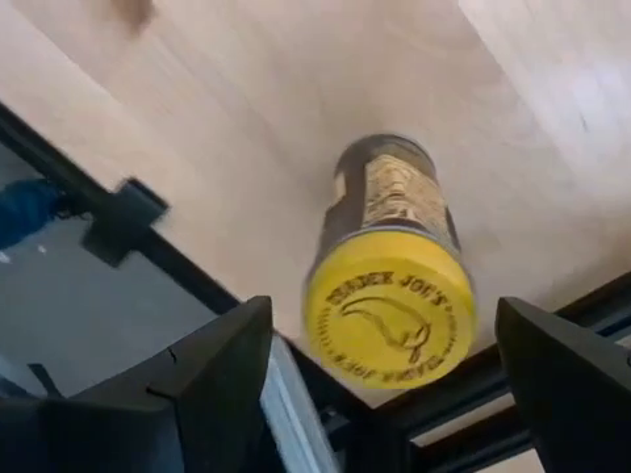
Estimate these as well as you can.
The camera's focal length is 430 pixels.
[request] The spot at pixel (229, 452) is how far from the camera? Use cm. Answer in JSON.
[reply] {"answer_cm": 7.8}
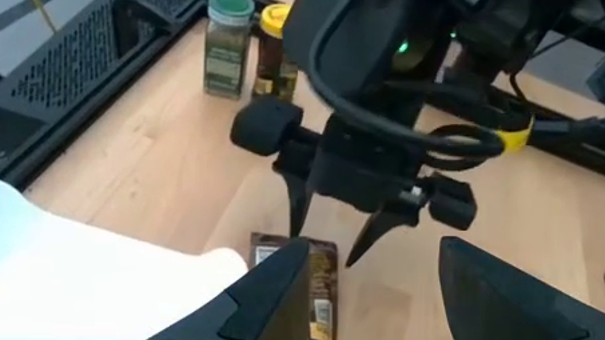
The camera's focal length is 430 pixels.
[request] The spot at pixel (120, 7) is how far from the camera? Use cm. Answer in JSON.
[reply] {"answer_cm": 52.9}
